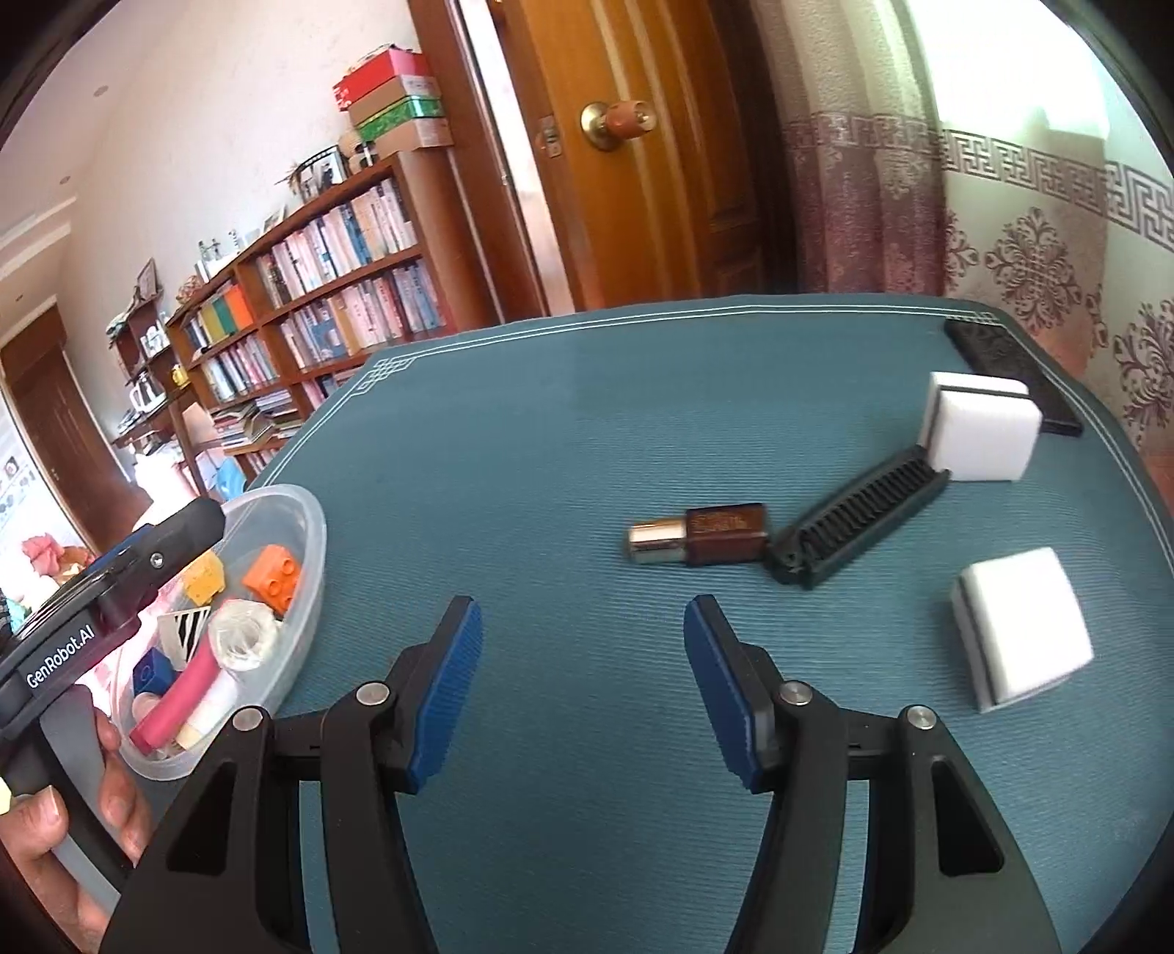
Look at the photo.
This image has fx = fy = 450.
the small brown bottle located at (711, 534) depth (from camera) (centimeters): 17.4
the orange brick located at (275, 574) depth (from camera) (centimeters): 20.6
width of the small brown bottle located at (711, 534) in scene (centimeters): 2.4
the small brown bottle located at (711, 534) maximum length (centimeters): 5.7
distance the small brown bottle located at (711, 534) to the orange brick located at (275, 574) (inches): 8.9
